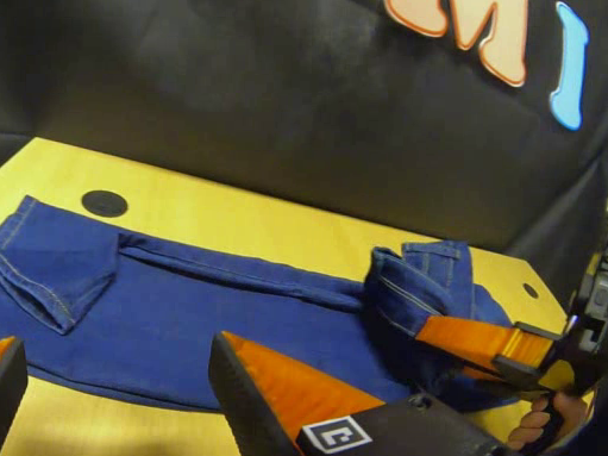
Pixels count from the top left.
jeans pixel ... x=169, y=322
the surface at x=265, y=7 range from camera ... 15.7 in
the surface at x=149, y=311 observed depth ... 11.9 in
